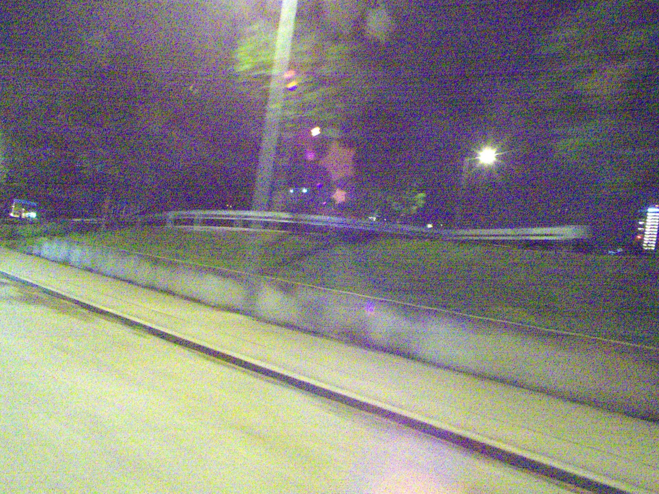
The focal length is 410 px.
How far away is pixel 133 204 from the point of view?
140 ft

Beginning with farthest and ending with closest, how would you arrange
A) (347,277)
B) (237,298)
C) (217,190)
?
(217,190) > (237,298) > (347,277)

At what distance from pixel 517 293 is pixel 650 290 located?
7.04ft

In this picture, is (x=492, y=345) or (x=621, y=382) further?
(x=492, y=345)

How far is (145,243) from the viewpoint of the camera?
13865 mm

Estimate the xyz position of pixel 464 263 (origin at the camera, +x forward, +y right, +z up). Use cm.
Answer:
(919, 307, -36)

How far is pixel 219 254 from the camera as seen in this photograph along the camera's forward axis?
37.7 ft

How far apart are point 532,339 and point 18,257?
19037 mm

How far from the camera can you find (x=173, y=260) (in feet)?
37.3

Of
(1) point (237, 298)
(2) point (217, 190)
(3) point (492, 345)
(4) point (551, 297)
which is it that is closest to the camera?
(3) point (492, 345)

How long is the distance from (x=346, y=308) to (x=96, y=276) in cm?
948

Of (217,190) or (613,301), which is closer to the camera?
(613,301)

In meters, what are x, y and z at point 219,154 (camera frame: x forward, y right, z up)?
(56.63, -15.14, 12.19)

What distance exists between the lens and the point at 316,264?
32.6ft

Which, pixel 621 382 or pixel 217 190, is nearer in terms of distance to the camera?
pixel 621 382

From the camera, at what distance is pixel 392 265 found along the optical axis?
9.47m

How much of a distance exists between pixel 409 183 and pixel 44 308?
3147cm

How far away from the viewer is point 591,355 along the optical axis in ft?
18.3

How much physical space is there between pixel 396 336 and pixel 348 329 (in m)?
1.00

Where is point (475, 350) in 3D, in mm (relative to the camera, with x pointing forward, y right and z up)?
(6441, 2341, -1594)

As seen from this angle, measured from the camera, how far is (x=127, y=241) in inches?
578

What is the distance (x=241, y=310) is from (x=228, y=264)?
1.51 metres

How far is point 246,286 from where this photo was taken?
934 cm
